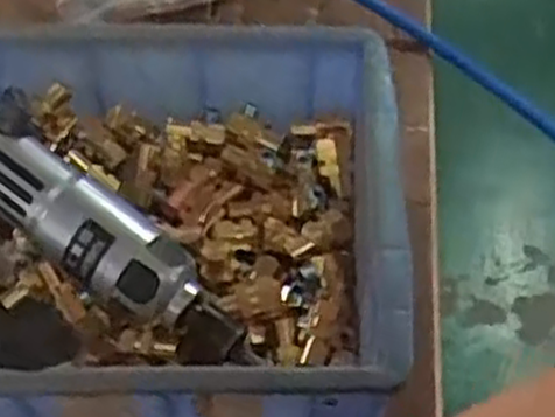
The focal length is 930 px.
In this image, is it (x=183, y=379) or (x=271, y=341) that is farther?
(x=271, y=341)

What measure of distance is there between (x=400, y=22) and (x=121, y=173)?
0.715 feet

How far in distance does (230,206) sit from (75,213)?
0.091 m

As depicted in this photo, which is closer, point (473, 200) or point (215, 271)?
point (215, 271)

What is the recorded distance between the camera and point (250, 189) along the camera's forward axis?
47.2 cm

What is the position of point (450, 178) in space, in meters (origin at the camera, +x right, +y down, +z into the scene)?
(0.265, -0.047, 1.438)

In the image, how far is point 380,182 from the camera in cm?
41.0

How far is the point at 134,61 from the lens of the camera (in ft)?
1.543

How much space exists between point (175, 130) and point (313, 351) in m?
0.152

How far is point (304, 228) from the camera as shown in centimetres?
43.6

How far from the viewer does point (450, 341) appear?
1.334 metres

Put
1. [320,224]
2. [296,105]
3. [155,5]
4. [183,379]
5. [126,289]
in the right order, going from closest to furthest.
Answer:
1. [183,379]
2. [126,289]
3. [320,224]
4. [296,105]
5. [155,5]

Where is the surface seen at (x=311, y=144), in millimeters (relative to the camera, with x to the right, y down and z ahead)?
(18, -33, 485)

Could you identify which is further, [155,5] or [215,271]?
[155,5]

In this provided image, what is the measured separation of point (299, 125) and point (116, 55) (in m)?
0.100

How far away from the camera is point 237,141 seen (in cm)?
48.4

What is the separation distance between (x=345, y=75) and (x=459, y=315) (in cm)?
97.3

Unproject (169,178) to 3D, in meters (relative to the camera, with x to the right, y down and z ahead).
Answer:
(-0.054, -0.015, 0.465)

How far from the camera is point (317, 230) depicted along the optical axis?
17.06 inches

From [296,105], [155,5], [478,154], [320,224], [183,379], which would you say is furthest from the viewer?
[478,154]

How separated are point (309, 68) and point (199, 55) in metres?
0.055

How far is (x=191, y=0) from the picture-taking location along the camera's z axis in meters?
0.583

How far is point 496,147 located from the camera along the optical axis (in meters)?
1.381
